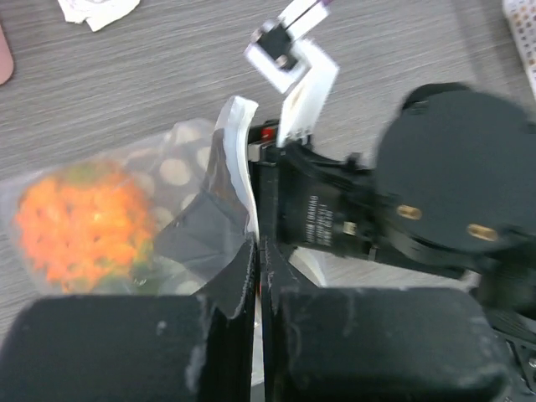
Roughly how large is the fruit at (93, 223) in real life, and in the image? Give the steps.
Physical size ~ 13.4 cm
Opposite edges: (22, 247), (149, 206)
Size in the image = sqrt((149 - 22)**2 + (247 - 206)**2) = 133 px
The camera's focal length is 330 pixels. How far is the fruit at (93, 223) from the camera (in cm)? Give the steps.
Depth = focal length * physical size / size in the image = 330 * 13.4 / 133 = 33.2 cm
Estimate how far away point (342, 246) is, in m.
0.189
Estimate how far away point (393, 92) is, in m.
0.402
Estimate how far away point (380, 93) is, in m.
0.400
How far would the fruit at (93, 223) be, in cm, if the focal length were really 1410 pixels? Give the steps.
Depth = focal length * physical size / size in the image = 1410 * 13.4 / 133 = 142.1 cm
